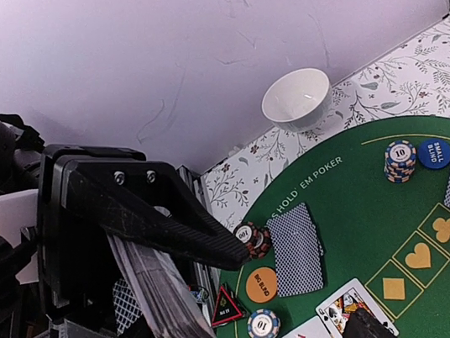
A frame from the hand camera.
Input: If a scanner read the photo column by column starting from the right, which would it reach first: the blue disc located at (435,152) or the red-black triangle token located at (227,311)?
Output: the blue disc
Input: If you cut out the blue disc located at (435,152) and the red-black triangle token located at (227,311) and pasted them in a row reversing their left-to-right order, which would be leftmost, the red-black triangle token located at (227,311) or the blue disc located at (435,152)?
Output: the blue disc
